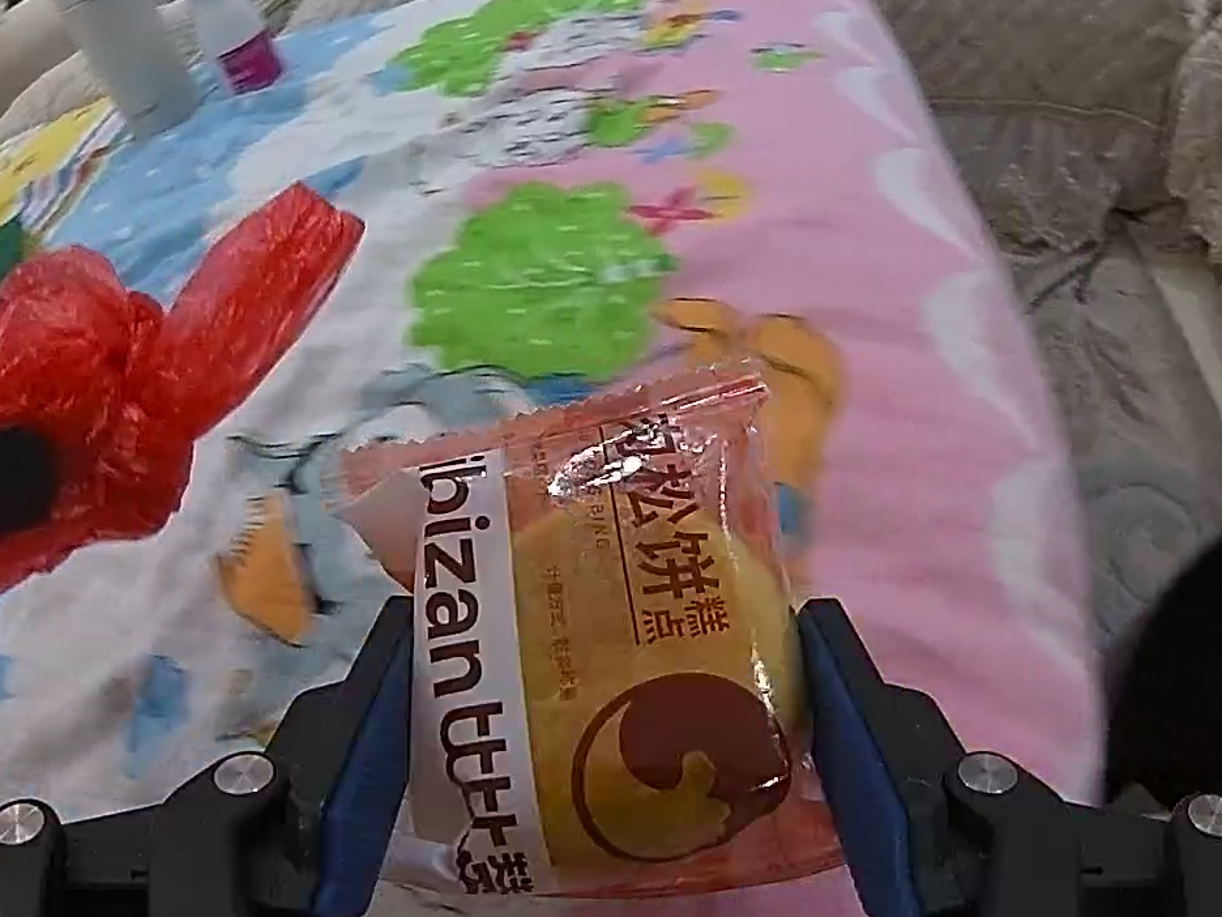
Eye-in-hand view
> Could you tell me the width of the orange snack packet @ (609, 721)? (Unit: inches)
2 inches.
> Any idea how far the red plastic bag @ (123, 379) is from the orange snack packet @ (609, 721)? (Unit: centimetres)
11 centimetres.
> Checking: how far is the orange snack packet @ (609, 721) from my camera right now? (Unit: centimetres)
9 centimetres.
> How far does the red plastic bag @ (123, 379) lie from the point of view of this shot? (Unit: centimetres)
13 centimetres.
